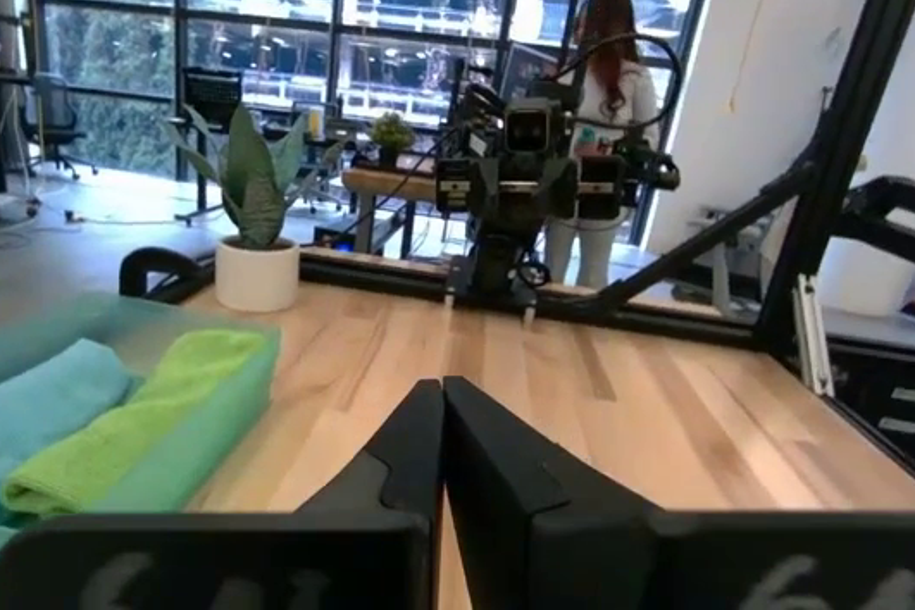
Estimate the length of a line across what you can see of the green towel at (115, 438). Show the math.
True size ≈ 19.1 cm
Endpoints: (23, 512), (246, 333)
Size in the image = sqrt((246 - 23)^2 + (512 - 333)^2) = 286 px
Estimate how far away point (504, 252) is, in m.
0.742
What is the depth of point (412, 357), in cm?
59.0
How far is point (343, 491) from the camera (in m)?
0.063
